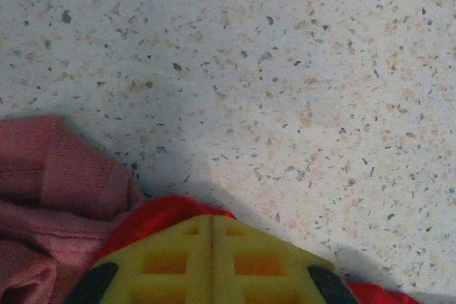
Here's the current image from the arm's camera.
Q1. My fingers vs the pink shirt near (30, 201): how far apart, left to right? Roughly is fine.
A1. Left 6 centimetres.

